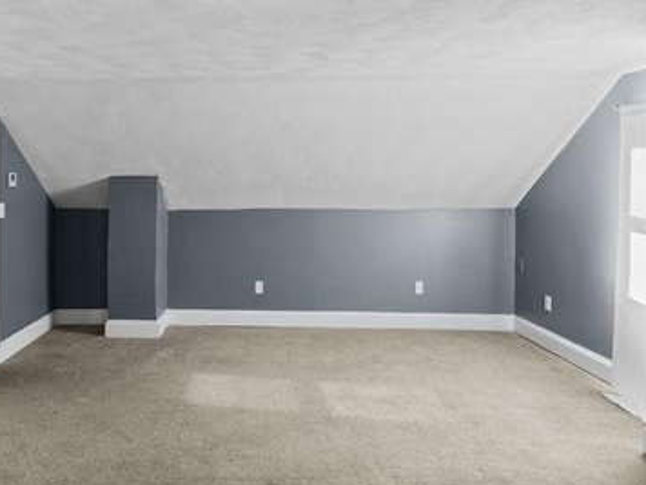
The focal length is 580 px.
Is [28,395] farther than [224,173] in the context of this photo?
No

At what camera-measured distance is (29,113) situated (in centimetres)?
422

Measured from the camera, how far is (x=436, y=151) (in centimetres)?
507

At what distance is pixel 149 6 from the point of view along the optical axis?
243cm

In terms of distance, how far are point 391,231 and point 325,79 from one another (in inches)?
82.3

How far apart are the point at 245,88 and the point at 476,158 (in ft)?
6.99

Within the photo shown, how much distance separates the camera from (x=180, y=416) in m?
3.45

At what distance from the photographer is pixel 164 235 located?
552cm

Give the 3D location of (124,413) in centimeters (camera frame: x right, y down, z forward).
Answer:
(-121, 103, 346)

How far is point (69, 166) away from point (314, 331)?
108 inches

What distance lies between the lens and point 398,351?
507cm

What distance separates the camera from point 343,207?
18.8 feet

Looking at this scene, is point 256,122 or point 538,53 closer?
point 538,53

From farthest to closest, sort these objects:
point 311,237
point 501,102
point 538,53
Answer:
point 311,237, point 501,102, point 538,53

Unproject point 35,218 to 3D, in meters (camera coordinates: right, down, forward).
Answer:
(-2.60, -0.21, 4.96)

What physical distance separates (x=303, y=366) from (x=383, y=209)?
1895 millimetres

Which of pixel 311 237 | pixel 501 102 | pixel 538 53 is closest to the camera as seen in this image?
pixel 538 53

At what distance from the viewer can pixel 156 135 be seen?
4607 mm

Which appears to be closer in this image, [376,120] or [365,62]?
[365,62]

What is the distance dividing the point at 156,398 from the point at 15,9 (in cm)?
245

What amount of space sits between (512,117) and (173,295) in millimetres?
3459

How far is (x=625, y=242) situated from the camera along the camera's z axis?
4188mm

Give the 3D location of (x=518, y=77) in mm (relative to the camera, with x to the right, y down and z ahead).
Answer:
(1332, -1158, 4238)
